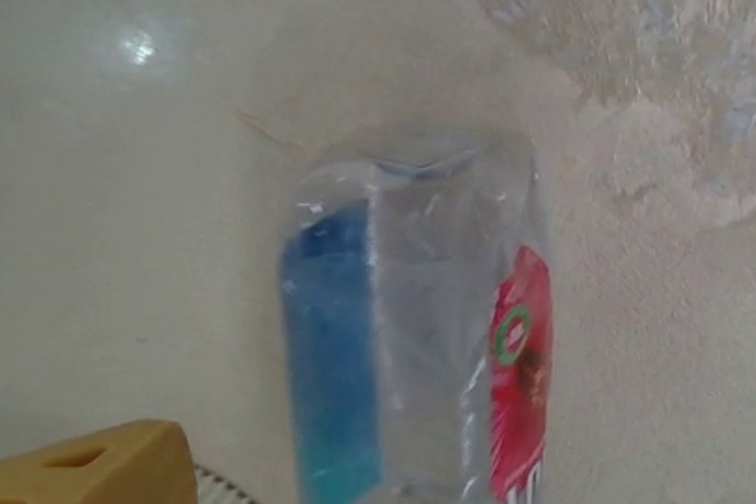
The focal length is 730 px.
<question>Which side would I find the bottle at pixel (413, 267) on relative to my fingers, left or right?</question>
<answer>left</answer>
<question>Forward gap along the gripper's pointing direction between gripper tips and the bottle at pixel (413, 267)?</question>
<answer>6 cm</answer>
